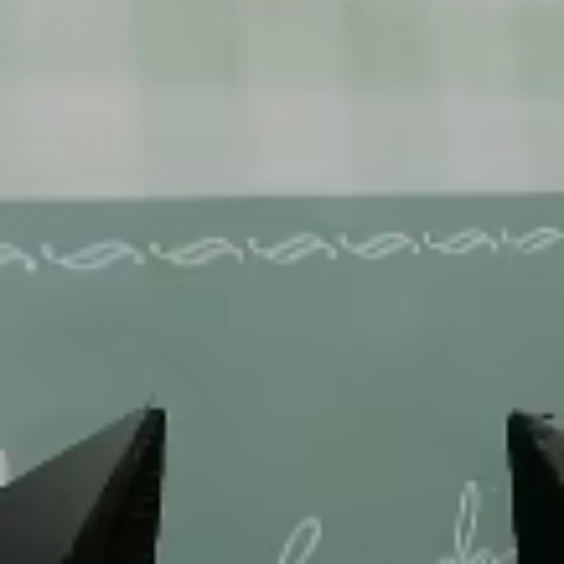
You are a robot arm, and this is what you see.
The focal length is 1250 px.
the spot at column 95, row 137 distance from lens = 39.2 cm
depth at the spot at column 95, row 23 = 39.9 cm
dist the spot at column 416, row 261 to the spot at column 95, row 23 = 13.6 cm
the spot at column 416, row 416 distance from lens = 42.4 cm
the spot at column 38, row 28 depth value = 39.0 cm
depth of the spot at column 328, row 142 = 42.9 cm
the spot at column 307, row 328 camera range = 41.3 cm
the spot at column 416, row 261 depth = 43.7 cm
